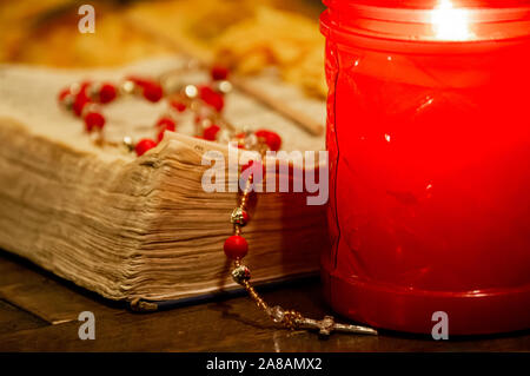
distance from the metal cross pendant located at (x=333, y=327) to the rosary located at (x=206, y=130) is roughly 0.109 m
